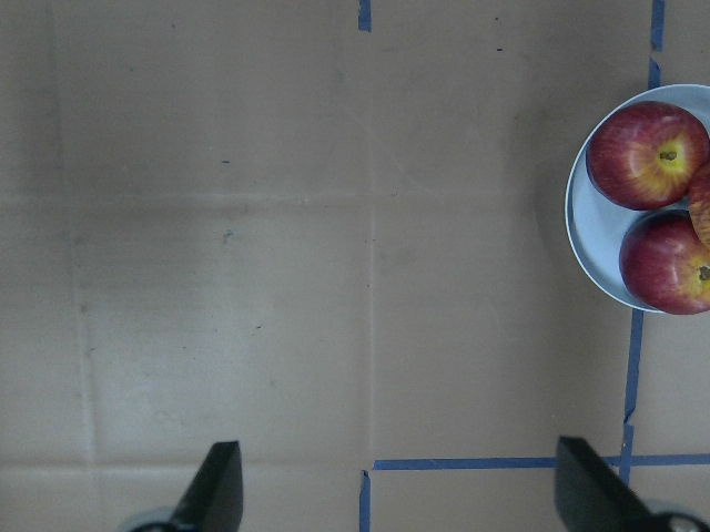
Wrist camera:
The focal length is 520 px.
- Estimate how far the apple @ <647, 150> sits to the left or right of the gripper tips.
- Right 18.6 cm
- Find the gripper-frame vertical offset from the pointing axis to the apple @ <647, 150>.
- Up 11.5 cm
- Advance the TCP 48 cm along its approach direction: would it remain short of the apple @ <647, 150>? Reply YES or NO.
- NO
